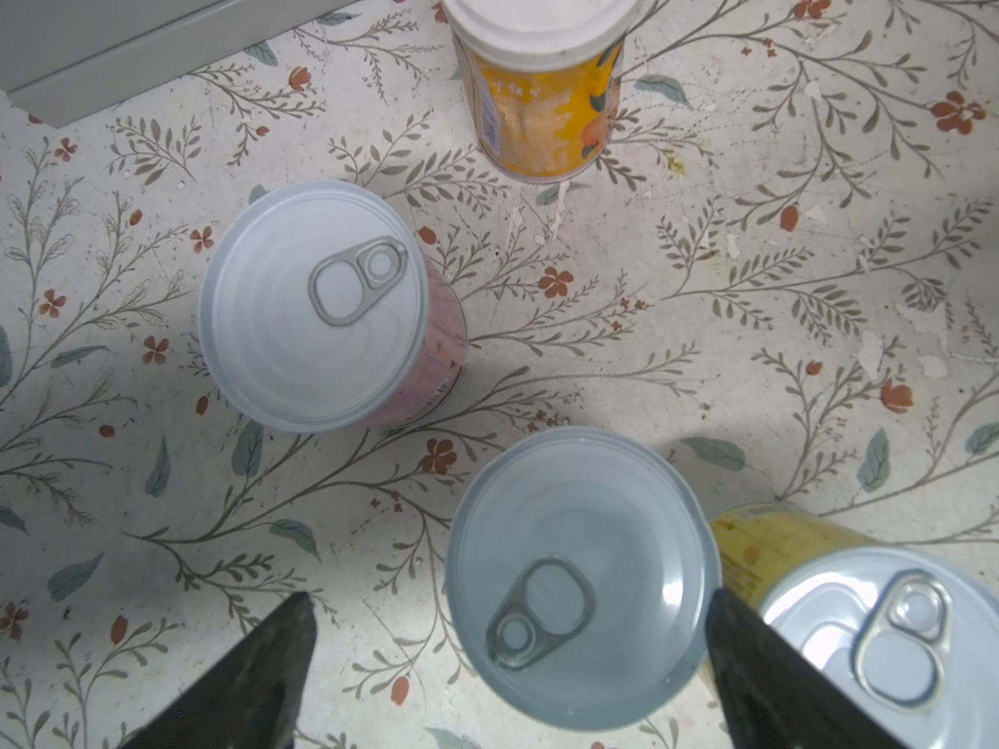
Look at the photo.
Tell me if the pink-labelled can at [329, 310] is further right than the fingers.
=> no
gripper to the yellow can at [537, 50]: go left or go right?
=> right
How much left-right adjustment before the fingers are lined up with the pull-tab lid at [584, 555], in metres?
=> 0.02 metres to the right
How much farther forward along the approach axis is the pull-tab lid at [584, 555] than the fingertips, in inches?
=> 1 inch
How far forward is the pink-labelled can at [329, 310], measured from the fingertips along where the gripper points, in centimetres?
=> 7 centimetres
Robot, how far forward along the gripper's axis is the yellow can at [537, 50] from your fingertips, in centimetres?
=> 9 centimetres
